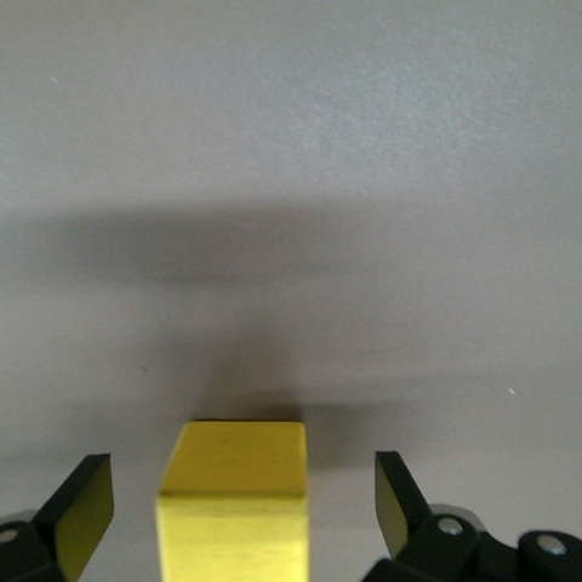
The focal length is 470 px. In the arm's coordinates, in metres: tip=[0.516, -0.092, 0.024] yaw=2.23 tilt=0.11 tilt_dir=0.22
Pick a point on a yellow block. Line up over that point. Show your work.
Yellow block: at (232, 520)
Spot straight below the gripper: (243, 463)
Offset right in the picture: about -0.003 m
Offset up in the picture: about -0.012 m
Picture right, in the arm's axes = (cos(yaw), sin(yaw)) = (cos(2.23), sin(2.23)) = (-0.612, 0.790)
Picture up, in the arm's axes = (-sin(yaw), cos(yaw)) = (-0.790, -0.612)
Move = offset right * picture right + offset up * picture up = -0.003 * (-0.612, 0.790) + (-0.012) * (-0.790, -0.612) = (0.011, 0.005) m
Goal = tip + move = (0.516, -0.092) + (0.011, 0.005) = (0.527, -0.087) m
Length of the move = sqrt(0.011^2 + 0.005^2) = 0.012 m
Lined up before the move (within 0.02 m)? 0.012 < 0.02, so yes
